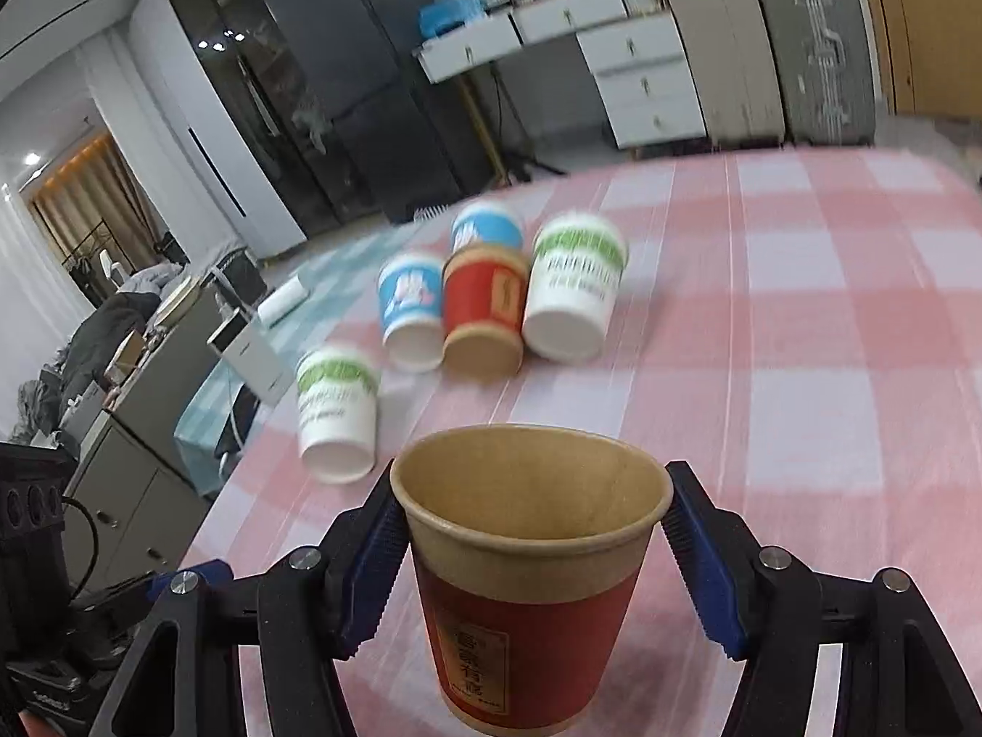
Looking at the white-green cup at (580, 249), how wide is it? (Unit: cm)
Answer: It measures about 5.8 cm.
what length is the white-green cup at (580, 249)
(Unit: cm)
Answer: Approximately 10.7 cm.
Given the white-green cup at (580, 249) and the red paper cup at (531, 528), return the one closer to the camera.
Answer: The closer one is the red paper cup.
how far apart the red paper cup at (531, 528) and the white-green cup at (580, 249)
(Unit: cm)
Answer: They're about 19.9 cm apart.
